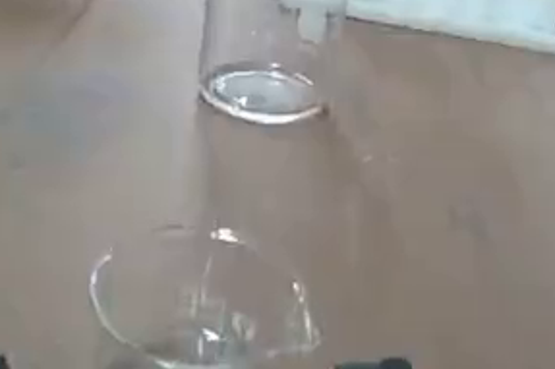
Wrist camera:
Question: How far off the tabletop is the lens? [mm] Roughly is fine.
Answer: 166

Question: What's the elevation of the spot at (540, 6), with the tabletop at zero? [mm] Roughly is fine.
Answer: 26

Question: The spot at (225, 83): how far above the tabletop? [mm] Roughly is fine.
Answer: 15

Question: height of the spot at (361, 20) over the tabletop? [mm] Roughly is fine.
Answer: 0

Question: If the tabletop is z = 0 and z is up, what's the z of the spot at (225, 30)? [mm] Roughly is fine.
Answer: 43

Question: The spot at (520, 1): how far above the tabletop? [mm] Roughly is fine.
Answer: 27

